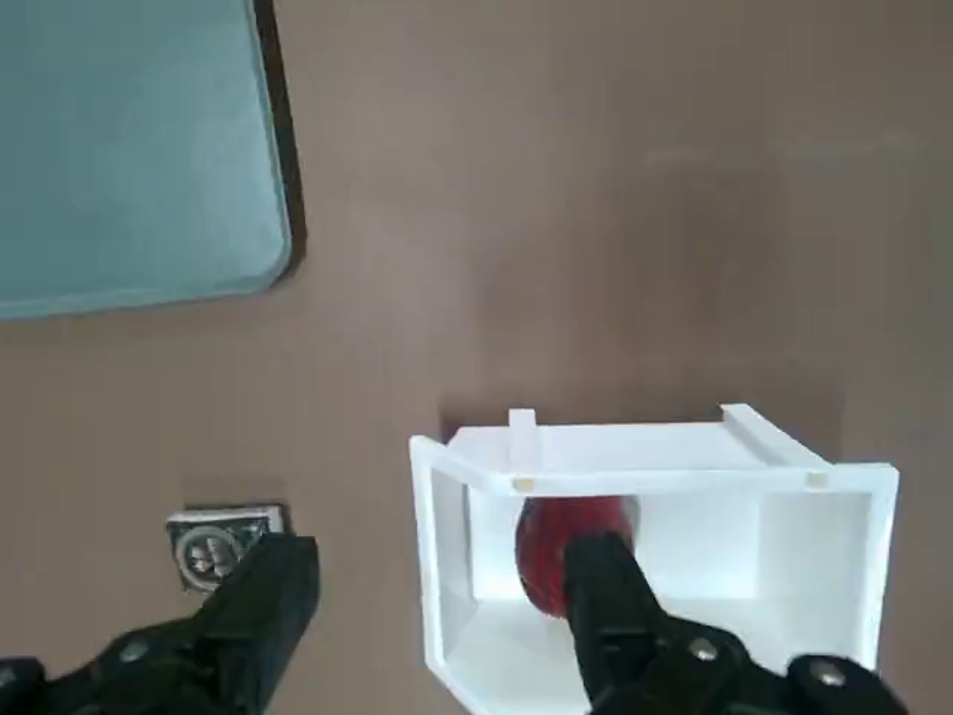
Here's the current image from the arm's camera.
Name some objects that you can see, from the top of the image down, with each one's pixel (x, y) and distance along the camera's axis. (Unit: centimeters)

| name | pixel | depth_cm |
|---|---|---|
| light blue tray | [139, 158] | 35.8 |
| red apple | [545, 526] | 34.0 |
| white plastic bin | [740, 528] | 38.4 |
| small metallic square object | [207, 544] | 38.6 |

